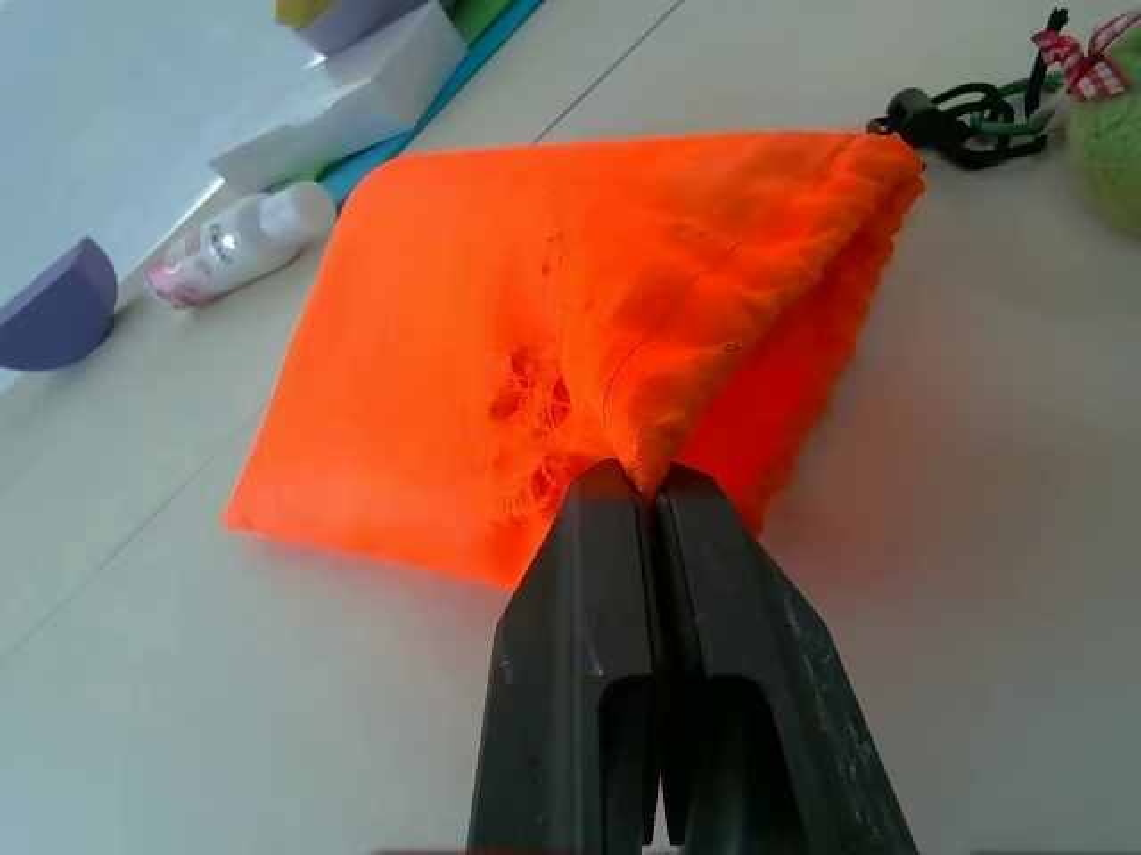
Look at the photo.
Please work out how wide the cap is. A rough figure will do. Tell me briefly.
Close to 1 inch.
